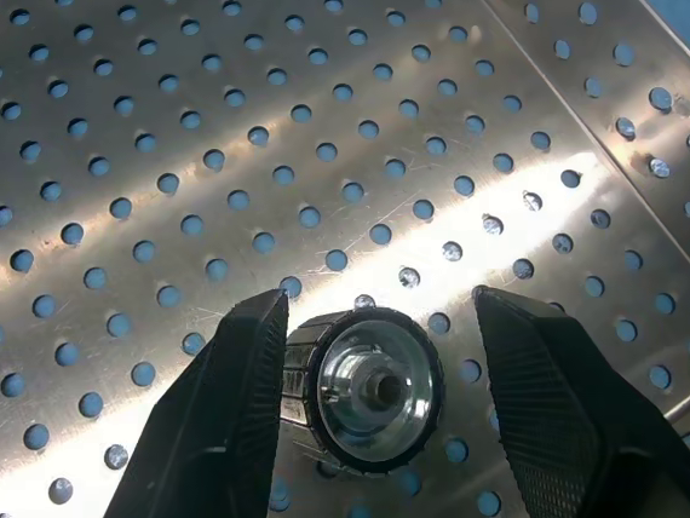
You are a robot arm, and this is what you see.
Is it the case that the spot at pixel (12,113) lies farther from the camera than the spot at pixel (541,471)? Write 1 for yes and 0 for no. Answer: 1
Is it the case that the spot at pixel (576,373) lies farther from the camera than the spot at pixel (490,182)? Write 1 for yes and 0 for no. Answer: 0
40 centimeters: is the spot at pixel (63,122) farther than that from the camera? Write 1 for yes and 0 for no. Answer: 0
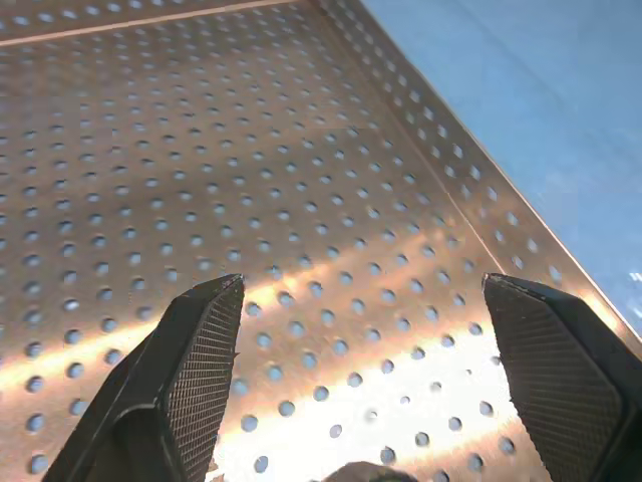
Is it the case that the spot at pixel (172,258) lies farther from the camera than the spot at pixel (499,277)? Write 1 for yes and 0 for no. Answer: 1
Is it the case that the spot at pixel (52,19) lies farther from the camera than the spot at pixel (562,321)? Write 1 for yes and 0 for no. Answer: 1
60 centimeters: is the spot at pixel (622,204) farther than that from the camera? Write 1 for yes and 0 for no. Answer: 0
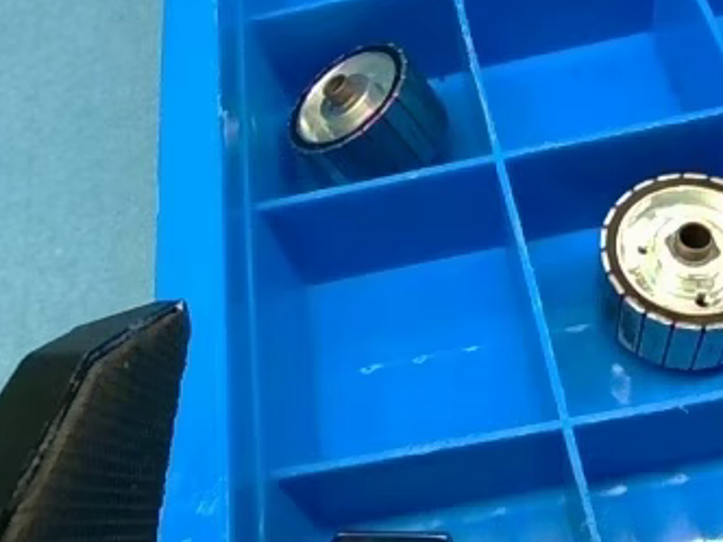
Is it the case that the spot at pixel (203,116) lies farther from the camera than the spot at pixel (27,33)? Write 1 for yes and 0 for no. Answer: 0
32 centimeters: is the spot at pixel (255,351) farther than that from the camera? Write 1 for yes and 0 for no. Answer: 0
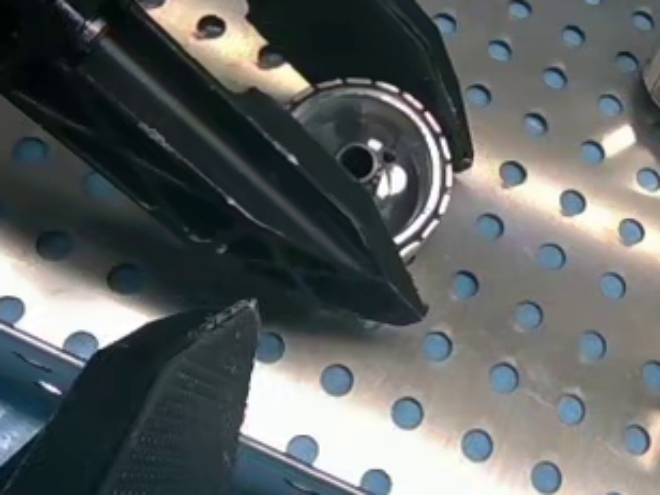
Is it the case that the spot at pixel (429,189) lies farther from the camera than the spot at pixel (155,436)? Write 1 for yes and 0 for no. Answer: 1
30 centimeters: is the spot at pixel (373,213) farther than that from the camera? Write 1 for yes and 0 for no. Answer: 0
